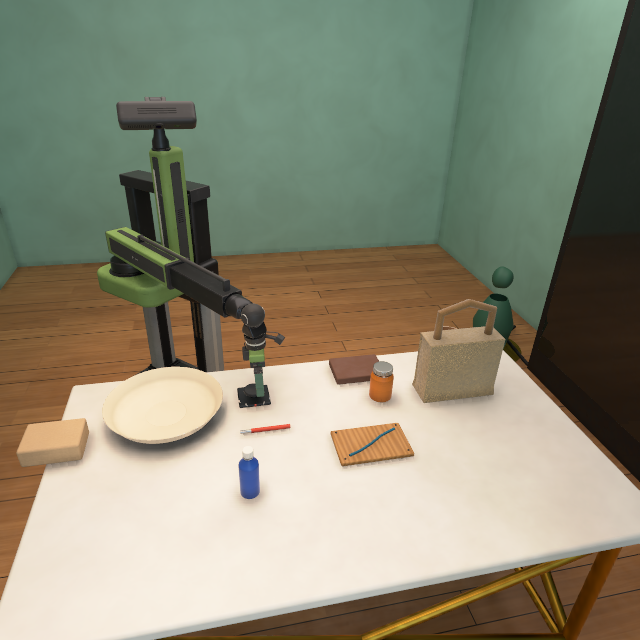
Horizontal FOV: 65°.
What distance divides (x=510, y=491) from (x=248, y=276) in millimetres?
3282

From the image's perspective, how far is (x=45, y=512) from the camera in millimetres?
1269

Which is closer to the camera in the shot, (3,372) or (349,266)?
(3,372)

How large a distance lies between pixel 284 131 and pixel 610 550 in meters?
3.848

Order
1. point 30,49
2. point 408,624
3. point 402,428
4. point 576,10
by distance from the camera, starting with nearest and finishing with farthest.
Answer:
point 408,624, point 402,428, point 576,10, point 30,49

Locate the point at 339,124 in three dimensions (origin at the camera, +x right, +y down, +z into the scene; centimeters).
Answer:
(16.8, -168.7, 436.6)

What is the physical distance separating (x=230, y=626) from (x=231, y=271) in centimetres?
306.8

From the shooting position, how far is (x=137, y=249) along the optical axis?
6.178 ft

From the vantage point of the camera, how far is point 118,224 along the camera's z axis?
4380mm

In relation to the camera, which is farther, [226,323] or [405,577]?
[226,323]

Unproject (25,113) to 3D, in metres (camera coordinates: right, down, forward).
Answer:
(-2.233, -1.565, 3.835)

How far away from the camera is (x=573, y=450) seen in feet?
4.963

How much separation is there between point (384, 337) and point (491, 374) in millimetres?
1827

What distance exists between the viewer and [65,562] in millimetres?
1152

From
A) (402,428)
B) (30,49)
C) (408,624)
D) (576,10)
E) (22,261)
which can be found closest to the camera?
(408,624)

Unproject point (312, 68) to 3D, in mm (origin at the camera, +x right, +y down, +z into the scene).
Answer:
(-61, -2041, 4106)

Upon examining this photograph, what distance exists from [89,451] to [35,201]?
11.304 feet

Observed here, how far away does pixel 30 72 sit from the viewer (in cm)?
371.7

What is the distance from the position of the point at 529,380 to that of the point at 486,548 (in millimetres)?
775

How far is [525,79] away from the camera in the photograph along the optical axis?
3.550 m

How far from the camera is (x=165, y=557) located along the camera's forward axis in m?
1.170

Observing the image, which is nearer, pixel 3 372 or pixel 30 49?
pixel 3 372

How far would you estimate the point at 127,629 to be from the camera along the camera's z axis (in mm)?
1027
